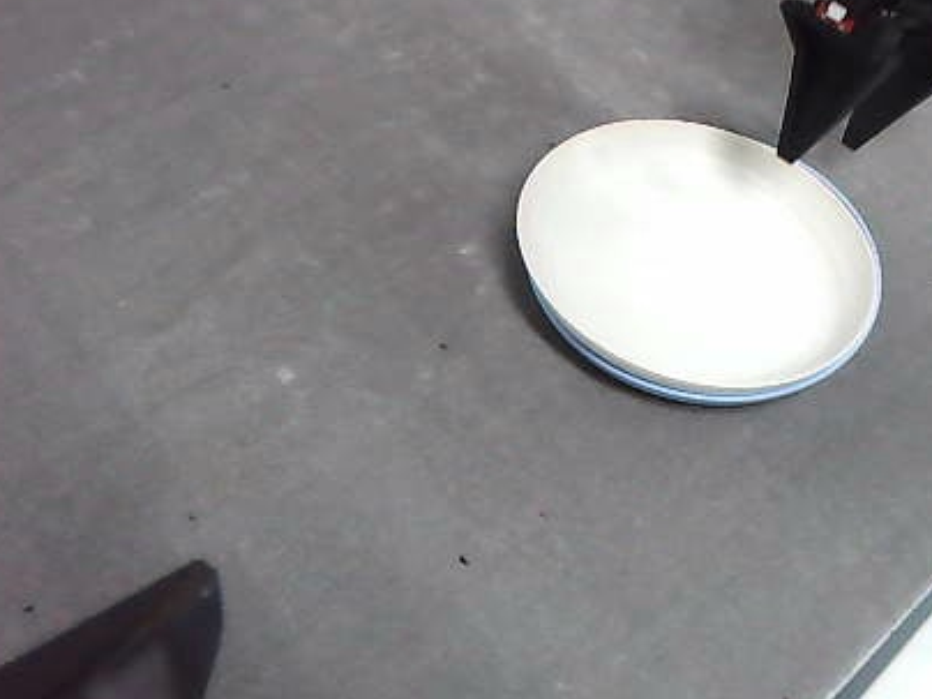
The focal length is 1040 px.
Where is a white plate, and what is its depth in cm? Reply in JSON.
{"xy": [711, 268], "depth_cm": 59.0}
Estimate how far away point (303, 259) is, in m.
0.575
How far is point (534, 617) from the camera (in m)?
0.467
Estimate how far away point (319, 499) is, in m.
0.489
